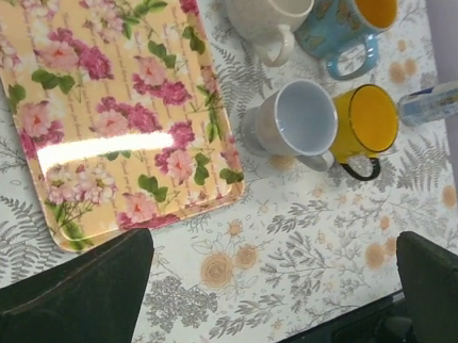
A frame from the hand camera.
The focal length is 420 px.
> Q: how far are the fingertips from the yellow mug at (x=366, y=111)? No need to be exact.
41 cm
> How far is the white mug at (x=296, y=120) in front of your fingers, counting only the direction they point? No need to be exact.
31 cm
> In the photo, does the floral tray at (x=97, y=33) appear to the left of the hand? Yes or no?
yes
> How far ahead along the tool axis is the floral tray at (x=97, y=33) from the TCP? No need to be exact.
31 cm
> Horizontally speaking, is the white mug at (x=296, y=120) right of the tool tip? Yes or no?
yes
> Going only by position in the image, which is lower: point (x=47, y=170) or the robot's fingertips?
the robot's fingertips
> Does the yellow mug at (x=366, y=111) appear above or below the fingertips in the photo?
above
